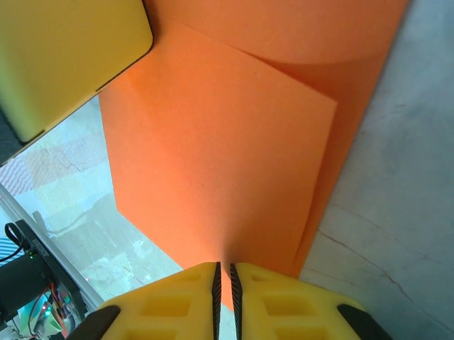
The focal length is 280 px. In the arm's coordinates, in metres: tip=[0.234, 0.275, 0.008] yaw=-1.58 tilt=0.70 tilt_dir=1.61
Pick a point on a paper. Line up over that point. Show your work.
Paper: at (220, 156)
Where the gripper would land: (233, 271)
Gap right in the image ~ -0.003 m
Gap up in the image ~ 0.043 m
Image right, in the arm's axes = (cos(yaw), sin(yaw)) = (cos(-1.58), sin(-1.58)) = (-0.009, -1.000)
Image up, in the arm's axes = (-sin(yaw), cos(yaw)) = (1.000, -0.009)
Move = gap right * image right + gap up * image up = -0.003 * (-0.009, -1.000) + 0.043 * (1.000, -0.009) = (0.043, 0.003) m
Goal = tip + move = (0.234, 0.275) + (0.043, 0.003) = (0.277, 0.278) m
Distance to move = sqrt(0.043**2 + 0.003**2) = 0.043 m
Lined up before the move (within 0.02 m)? 0.043 >= 0.02, so no
